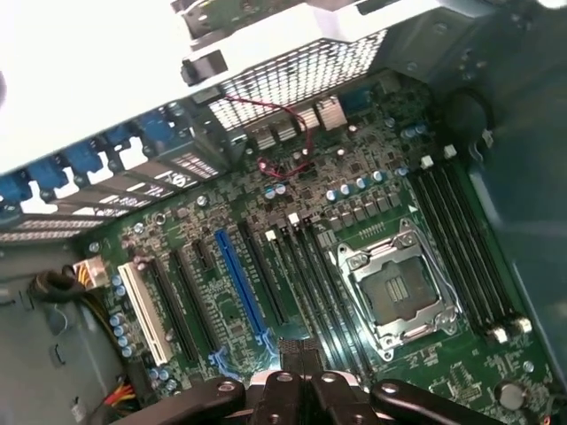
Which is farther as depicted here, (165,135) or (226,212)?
(226,212)

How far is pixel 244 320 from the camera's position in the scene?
11.45 inches

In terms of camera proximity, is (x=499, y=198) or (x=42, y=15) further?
(x=42, y=15)

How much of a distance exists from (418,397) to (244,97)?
0.581 ft

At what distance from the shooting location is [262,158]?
0.960 ft

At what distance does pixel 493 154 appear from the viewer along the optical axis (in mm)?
250

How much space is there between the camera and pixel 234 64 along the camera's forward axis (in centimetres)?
14.4

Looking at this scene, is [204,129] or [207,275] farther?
[207,275]

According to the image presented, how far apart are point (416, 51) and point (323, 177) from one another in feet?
0.380

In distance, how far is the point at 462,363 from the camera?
0.284 metres

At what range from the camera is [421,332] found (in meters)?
0.280

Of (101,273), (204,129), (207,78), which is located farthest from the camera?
(101,273)

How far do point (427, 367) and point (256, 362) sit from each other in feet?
0.463

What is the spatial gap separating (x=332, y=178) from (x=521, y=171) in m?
0.132

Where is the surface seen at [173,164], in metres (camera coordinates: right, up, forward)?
(-0.065, 0.031, 0.207)

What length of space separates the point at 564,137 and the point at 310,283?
19.2cm

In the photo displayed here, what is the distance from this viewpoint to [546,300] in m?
0.256

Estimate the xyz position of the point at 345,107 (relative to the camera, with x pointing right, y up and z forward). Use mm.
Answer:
(51, 89, 284)

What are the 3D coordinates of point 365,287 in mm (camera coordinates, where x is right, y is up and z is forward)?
(68, -58, 286)

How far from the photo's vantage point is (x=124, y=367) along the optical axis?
29.2cm

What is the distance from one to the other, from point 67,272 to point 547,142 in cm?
34.5

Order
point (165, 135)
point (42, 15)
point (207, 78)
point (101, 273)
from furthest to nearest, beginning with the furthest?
point (42, 15)
point (101, 273)
point (165, 135)
point (207, 78)

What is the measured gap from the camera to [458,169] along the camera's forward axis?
11.34 inches
